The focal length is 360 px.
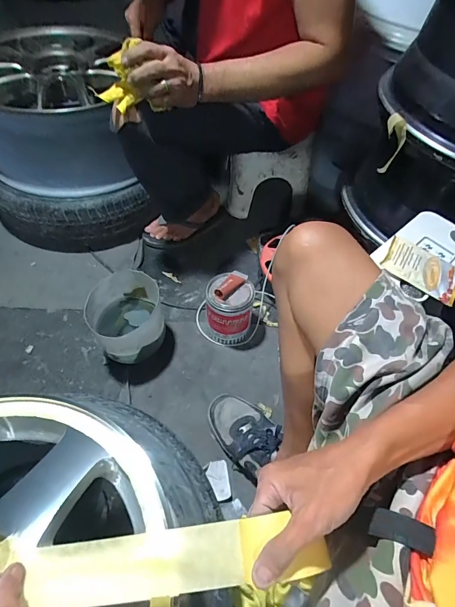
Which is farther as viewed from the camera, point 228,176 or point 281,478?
point 228,176

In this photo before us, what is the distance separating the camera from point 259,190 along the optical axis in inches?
41.45

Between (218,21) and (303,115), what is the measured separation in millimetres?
283

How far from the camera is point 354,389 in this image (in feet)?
1.330

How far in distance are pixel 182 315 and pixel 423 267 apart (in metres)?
0.540

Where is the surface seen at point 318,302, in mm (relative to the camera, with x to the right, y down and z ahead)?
(112, -1, 440)

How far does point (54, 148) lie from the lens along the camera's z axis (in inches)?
32.92

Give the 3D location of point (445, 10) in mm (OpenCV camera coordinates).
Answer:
(307, -413, 502)

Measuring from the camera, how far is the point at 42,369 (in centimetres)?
78.4

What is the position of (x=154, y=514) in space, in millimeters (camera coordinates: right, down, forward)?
(-74, 213, 361)

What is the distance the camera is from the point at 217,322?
0.769 meters

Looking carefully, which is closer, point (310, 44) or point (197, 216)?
point (310, 44)

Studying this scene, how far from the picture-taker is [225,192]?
1062 millimetres

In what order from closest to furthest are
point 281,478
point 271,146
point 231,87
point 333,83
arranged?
1. point 281,478
2. point 231,87
3. point 333,83
4. point 271,146

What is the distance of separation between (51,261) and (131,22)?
61.6 cm

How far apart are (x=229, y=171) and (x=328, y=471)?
34.69 inches

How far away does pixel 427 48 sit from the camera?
1.863ft

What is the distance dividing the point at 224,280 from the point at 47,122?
52.5 centimetres

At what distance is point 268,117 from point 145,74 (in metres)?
0.328

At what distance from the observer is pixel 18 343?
80.6 cm

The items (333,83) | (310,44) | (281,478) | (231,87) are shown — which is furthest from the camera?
(333,83)

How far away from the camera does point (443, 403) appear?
0.330m

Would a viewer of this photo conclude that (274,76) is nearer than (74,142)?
Yes
